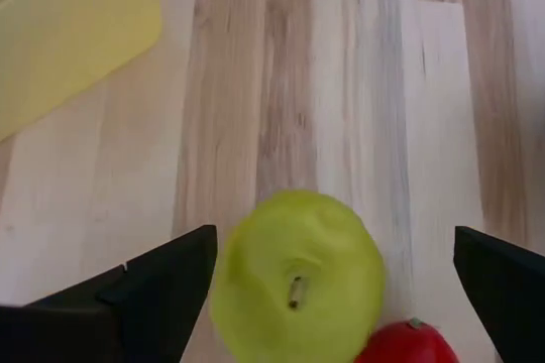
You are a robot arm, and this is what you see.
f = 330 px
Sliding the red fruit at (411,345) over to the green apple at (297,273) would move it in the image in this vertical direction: up.
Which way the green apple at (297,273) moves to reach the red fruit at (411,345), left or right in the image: right.
